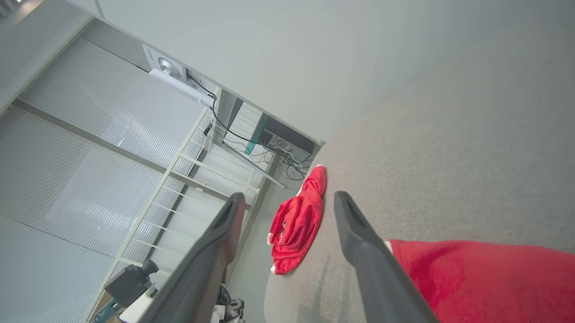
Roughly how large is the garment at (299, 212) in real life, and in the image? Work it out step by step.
True size: about 24.1 cm
Edges: (276, 274), (318, 165)
Size in pixels = sqrt((318 - 276)^2 + (274 - 165)^2) = 117 px
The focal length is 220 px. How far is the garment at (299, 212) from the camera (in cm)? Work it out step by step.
Depth = focal length * true size / size in pixels = 220 * 24.1 / 117 = 45.3 cm
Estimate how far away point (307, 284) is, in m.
0.345
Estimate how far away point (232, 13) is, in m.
0.672
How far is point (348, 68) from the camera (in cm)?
69.1
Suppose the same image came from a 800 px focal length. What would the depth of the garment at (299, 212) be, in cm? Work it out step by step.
Depth = focal length * true size / size in pixels = 800 * 24.1 / 117 = 164.8 cm
